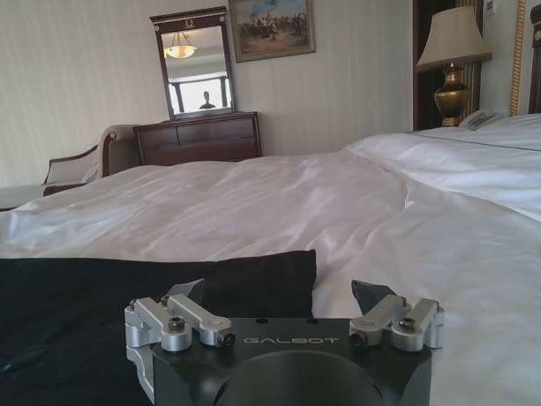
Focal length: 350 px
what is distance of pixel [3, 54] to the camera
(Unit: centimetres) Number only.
349.1
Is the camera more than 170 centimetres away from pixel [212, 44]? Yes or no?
Yes.
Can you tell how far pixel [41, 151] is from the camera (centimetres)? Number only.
372.2
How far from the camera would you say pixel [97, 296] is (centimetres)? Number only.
42.8
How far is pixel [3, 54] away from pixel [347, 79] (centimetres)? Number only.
353.3
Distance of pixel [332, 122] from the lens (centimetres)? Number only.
361.9
